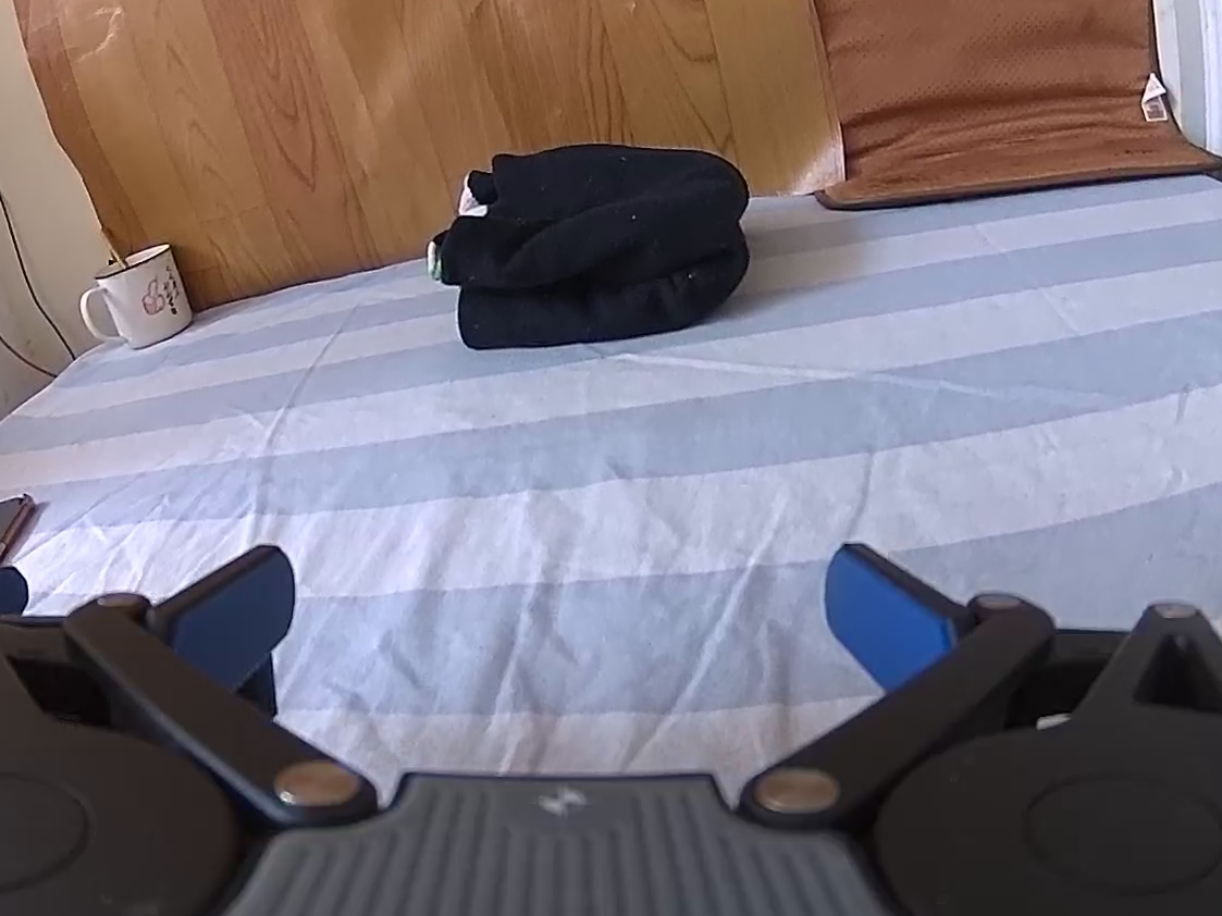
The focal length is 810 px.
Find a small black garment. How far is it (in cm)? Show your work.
Position in the image: (589, 242)
Endpoints: (439, 254), (742, 233)
Size in pixels = √((742 − 439)² + (254 − 233)²) = 304 px
Actual size ≈ 16.9 cm
Depth = focal length × actual size / size in pixels = 810 × 16.9 / 304 = 45.0 cm
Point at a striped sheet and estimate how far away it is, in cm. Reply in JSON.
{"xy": [1091, 399], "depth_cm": 29.5}
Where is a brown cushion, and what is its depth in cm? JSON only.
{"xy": [988, 36], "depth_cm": 58.2}
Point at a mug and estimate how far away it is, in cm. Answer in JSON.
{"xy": [148, 306], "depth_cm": 72.2}
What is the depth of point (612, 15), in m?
0.62
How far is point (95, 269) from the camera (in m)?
0.79
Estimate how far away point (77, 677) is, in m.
0.08
